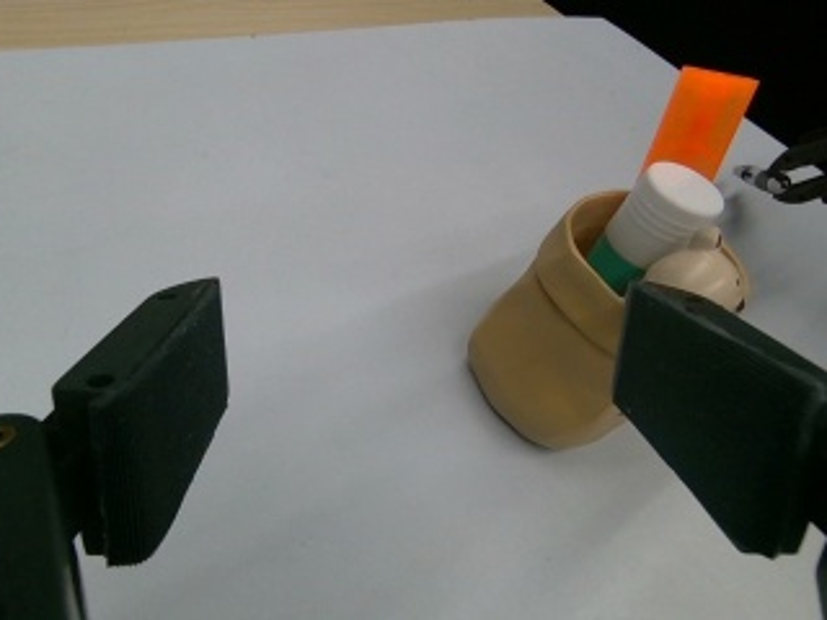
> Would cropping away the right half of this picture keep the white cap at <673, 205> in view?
No
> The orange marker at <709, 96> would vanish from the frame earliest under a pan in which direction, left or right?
Left
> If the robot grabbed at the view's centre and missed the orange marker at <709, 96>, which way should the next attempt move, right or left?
Right
